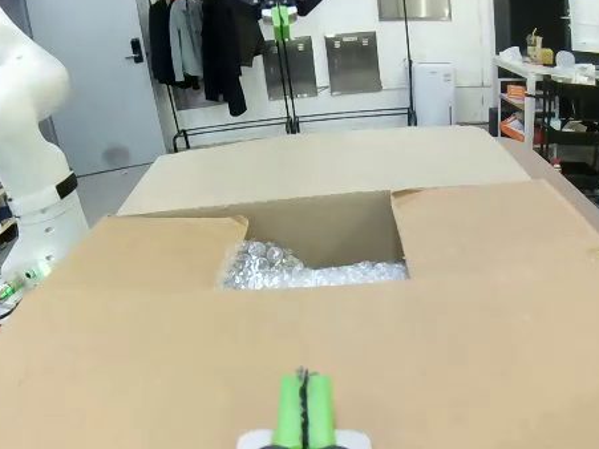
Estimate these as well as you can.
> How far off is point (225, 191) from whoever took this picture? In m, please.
0.380 m
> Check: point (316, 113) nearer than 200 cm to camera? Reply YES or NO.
NO
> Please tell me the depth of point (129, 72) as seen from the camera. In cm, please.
367.2 cm
